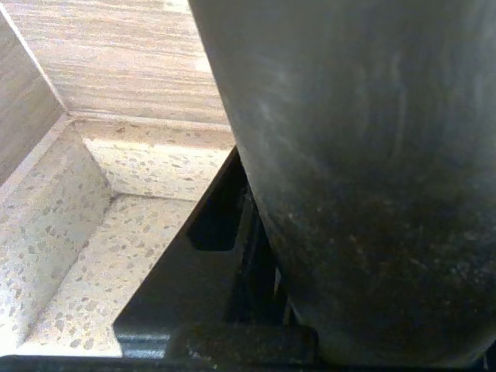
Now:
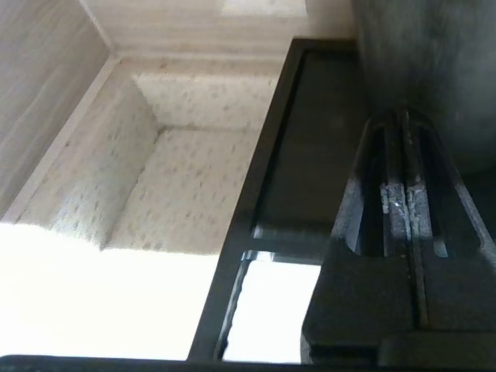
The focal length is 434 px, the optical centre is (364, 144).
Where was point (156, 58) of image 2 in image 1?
[113, 121]
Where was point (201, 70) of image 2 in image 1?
[162, 138]
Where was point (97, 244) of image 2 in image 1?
[14, 340]
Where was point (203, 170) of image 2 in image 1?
[155, 248]
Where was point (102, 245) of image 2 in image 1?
[20, 341]
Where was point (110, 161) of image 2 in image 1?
[44, 238]
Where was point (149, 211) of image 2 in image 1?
[85, 296]
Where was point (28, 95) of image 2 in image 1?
out of view
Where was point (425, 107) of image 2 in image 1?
moved
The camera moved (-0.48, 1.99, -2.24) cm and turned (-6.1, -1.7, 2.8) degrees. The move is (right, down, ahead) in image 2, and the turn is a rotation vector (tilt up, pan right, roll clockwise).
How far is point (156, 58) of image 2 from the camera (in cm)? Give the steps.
In image 1: (113, 121)
Lens distortion: small
With the camera's turn undone = (113, 121) rotated by (6.1, 1.7, -2.8) degrees = (126, 87)
Parallax in x = 126 − 156 = -30 px
Pixels from centre = 126 − 364 = -238 px
Depth = (focal length × move right − pixels from centre × move ahead) / parallax = (434 × (-0.48) − (-238) × (-2.24)) / (-30) = (-208.32 − 533.12) / (-30) = -741.44 / (-30) = 24.7 cm
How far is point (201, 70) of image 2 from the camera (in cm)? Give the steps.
In image 1: (162, 138)
Lens distortion: small
With the camera's turn undone = (162, 138) rotated by (6.1, 1.7, -2.8) degrees = (175, 101)
Parallax in y = 101 − 70 = 31 px
Pixels from centre = 101 − 144 = -43 px
Depth = (focal length × move down − pixels from centre × move ahead) / parallax = (434 × 1.99 − (-43) × (-2.24)) / 31 = (863.66 − 96.32) / 31 = 767.34 / 31 = 24.8 cm
